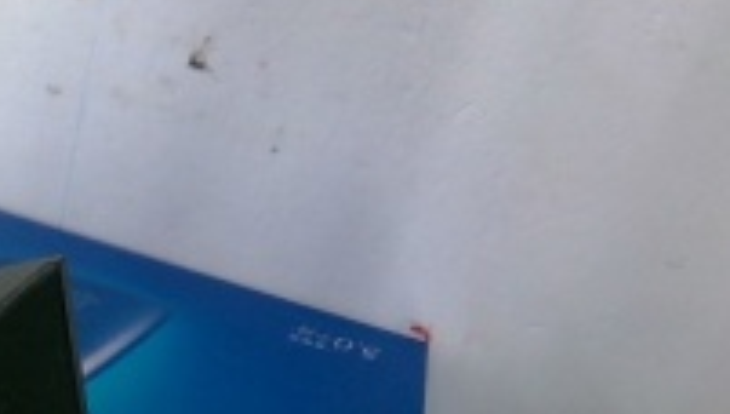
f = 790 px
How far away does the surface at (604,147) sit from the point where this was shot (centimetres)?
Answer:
30 centimetres from the camera.
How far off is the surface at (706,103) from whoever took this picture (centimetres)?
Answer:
That's 29 centimetres.
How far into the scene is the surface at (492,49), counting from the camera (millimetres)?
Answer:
The surface at (492,49) sits about 293 millimetres away.
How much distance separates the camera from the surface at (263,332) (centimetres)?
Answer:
28 centimetres.
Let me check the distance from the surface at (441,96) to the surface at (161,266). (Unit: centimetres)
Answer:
Estimated: 13 centimetres.
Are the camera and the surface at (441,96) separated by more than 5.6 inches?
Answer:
yes
